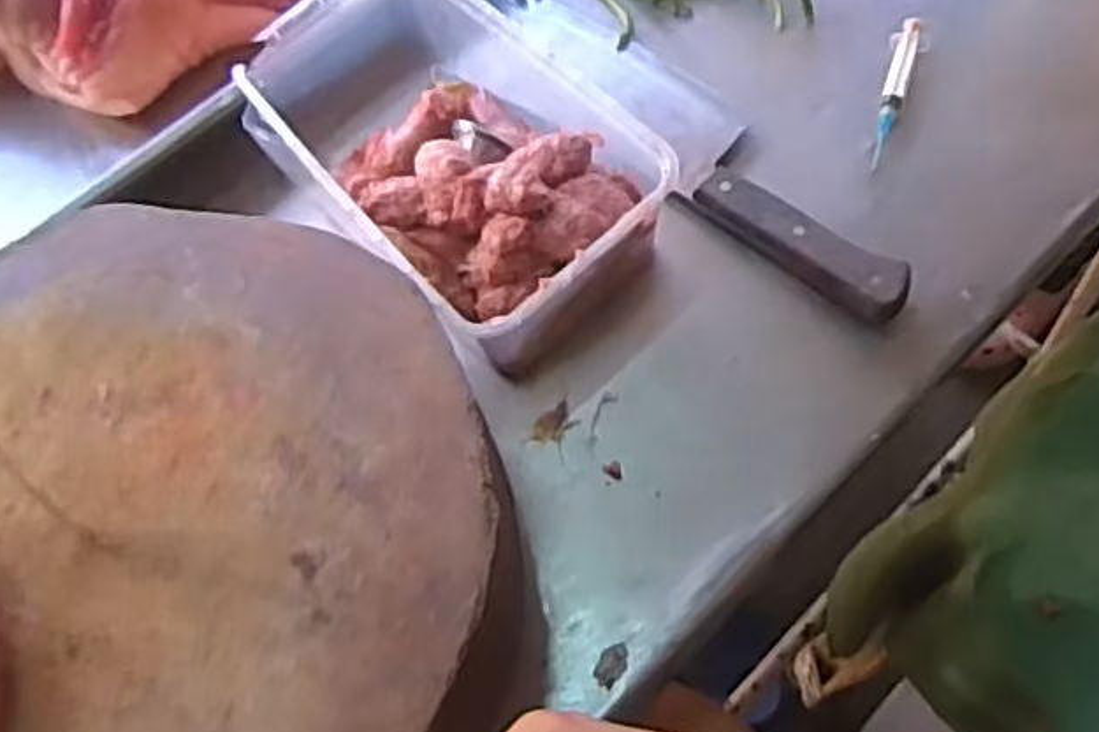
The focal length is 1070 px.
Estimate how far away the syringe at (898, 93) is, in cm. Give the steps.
Endpoints: (908, 18), (875, 168)
Physical span ≈ 9.8 cm
Apparent span = √((908 − 875)² + (168 − 18)²) = 154 px
Depth = focal length × physical span ÷ apparent span = 1070 × 9.8 ÷ 154 = 68.1 cm
